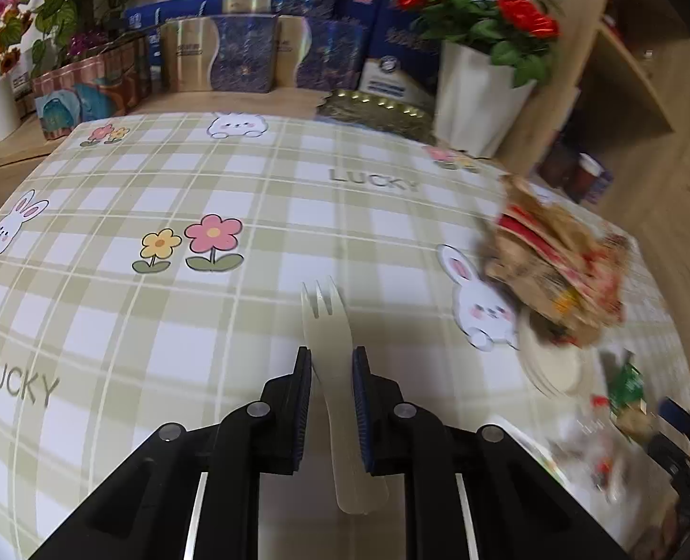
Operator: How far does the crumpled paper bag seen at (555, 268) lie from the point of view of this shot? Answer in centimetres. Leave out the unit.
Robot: 15.2
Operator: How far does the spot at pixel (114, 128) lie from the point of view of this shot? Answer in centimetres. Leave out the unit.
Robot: 25.9
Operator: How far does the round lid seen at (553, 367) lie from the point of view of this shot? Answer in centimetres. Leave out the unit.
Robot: 17.8
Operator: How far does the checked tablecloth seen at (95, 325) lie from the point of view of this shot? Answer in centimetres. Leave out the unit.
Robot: 12.5
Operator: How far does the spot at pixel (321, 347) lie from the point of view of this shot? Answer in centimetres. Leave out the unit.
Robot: 13.7
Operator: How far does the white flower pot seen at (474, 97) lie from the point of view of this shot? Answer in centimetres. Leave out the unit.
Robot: 36.2
